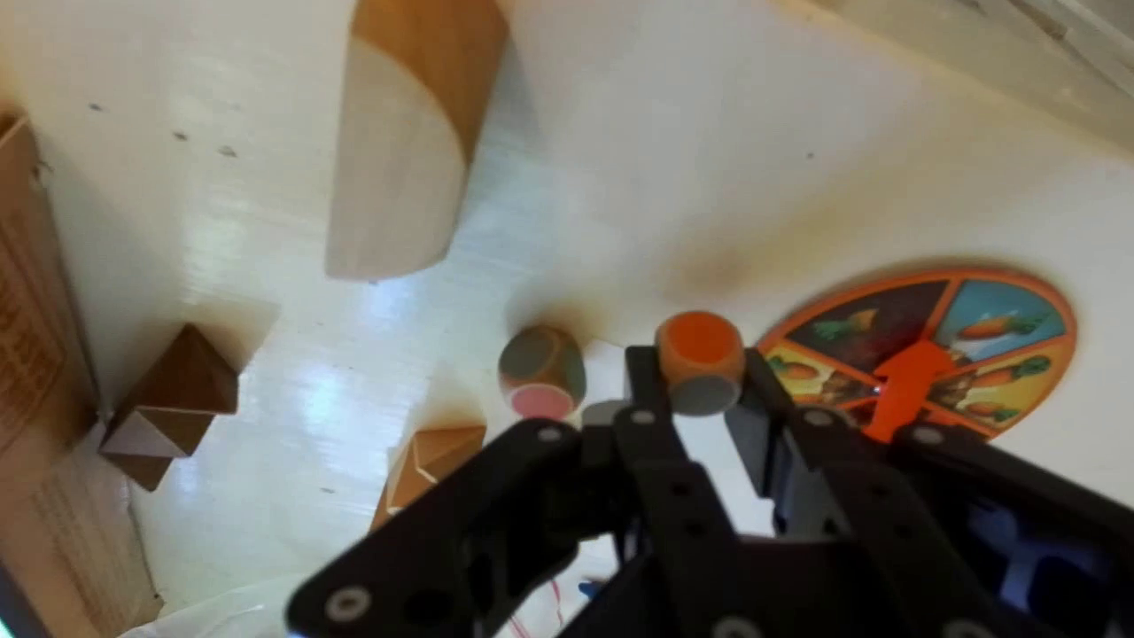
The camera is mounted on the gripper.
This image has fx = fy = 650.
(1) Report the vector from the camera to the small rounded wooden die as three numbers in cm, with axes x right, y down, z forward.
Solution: (3.0, 0.4, 15.0)
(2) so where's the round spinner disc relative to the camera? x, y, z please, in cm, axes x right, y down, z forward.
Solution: (10.6, -0.2, 16.5)
